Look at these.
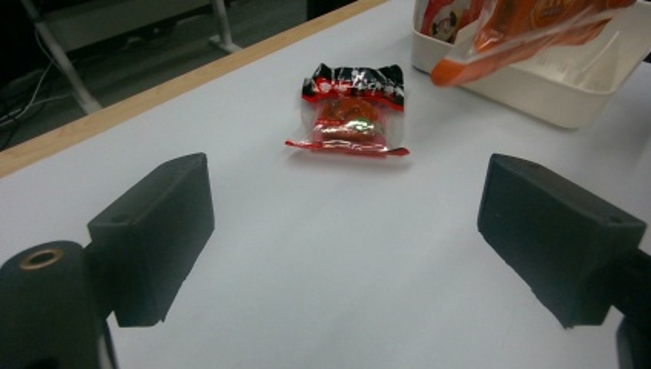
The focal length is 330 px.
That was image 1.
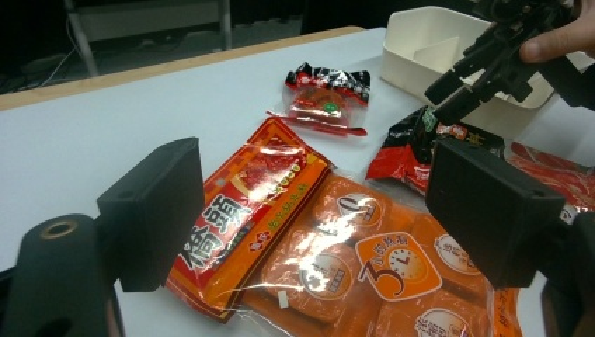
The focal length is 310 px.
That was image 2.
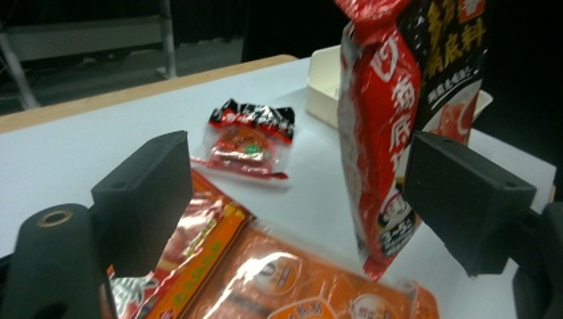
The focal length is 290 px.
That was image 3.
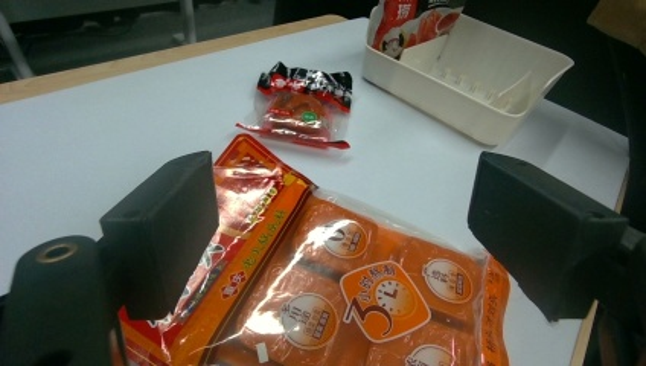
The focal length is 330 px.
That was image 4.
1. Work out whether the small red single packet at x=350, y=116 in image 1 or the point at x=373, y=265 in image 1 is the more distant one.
The small red single packet at x=350, y=116 in image 1
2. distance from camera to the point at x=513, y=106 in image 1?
Roughly 37.2 cm
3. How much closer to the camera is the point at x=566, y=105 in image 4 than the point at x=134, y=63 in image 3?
144.5 cm
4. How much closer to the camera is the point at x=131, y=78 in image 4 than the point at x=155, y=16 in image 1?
116.3 cm
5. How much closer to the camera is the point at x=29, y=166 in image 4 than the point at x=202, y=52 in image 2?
174.2 cm
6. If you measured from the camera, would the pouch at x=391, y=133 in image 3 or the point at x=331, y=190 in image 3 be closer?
The pouch at x=391, y=133 in image 3
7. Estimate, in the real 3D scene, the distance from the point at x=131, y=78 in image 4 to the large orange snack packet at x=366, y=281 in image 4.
Roughly 35.9 cm
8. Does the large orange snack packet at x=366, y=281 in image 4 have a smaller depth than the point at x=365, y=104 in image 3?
No
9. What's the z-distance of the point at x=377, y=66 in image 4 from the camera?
Roughly 44.6 cm
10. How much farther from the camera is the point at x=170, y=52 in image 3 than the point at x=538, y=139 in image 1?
143.9 cm
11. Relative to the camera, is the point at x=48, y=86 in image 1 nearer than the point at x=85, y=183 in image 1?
No
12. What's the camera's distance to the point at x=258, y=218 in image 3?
Roughly 28.2 cm
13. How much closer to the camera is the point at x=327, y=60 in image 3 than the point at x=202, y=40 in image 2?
170.8 cm
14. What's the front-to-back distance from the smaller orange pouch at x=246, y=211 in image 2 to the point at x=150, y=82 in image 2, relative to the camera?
Roughly 15.5 cm
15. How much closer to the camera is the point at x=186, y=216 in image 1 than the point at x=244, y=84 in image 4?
33.8 cm
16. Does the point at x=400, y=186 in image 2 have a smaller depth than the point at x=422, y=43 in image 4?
Yes
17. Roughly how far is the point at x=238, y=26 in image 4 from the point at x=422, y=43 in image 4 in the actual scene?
Roughly 199.2 cm
